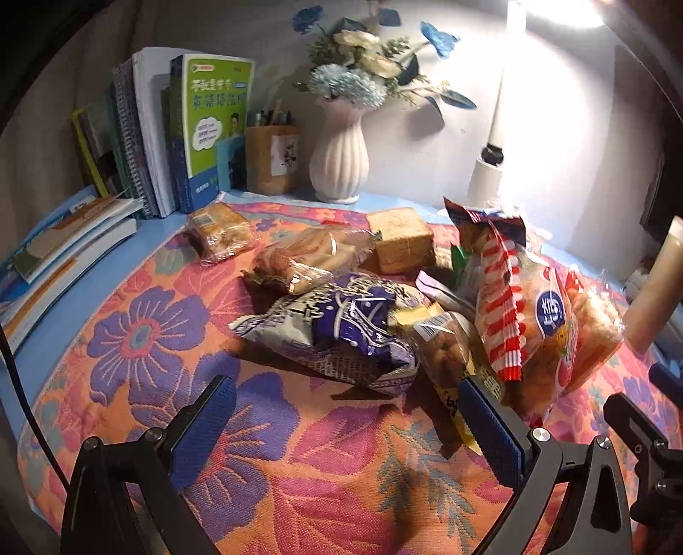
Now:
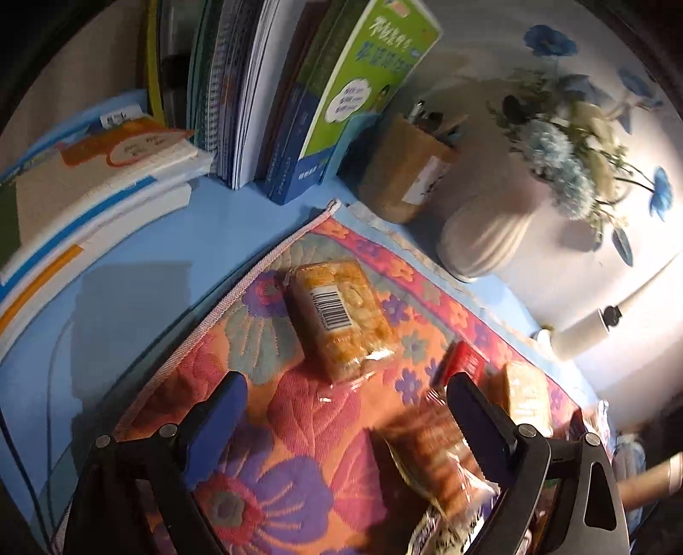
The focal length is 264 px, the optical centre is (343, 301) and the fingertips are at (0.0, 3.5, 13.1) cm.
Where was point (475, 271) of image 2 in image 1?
[349, 192]
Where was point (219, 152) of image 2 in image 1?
[148, 199]
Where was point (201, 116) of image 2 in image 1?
[130, 181]
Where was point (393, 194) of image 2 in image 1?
[264, 175]
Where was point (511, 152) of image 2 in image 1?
[315, 100]
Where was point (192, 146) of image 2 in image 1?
[129, 199]
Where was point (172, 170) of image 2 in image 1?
[120, 212]
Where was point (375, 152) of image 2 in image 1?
[246, 158]
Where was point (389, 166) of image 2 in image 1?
[253, 160]
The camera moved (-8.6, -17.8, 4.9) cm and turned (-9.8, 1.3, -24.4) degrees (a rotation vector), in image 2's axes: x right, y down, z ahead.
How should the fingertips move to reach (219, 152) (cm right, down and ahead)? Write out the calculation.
Match in image 1: (148, 199)
Lens distortion: too large to triangulate
Depth by eye ~ 21.8 cm
Right of the camera ~ -12.7 cm
Down from the camera ~ -15.3 cm
Offset = (right, down, depth) - fingertips = (-12.7, -15.3, 21.8) - (0.0, 3.5, 13.1) = (-12.7, -18.8, 8.7) cm
Would closing now pinch that exact spot? no
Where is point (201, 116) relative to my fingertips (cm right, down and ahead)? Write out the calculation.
Match in image 1: (130, 181)
Lens distortion: too large to triangulate
Depth by eye ~ 18.8 cm
Right of the camera ~ -14.2 cm
Down from the camera ~ -18.5 cm
Offset = (right, down, depth) - fingertips = (-14.2, -18.5, 18.8) - (0.0, 3.5, 13.1) = (-14.2, -22.0, 5.7) cm
Would closing now pinch that exact spot? no
